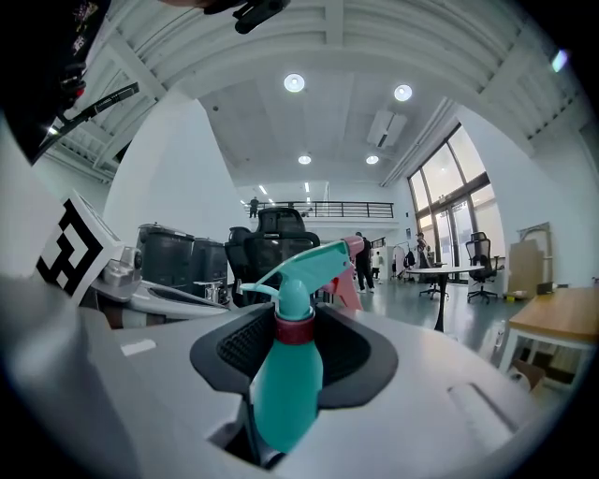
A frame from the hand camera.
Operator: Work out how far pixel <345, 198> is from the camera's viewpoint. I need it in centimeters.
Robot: 607.9
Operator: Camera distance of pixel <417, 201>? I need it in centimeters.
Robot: 438.3
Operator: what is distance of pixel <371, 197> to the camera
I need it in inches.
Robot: 231.0
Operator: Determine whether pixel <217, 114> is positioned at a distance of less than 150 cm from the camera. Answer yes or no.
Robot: no
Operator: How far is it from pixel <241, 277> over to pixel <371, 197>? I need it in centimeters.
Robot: 632.0
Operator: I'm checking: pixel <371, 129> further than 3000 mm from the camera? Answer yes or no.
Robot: yes
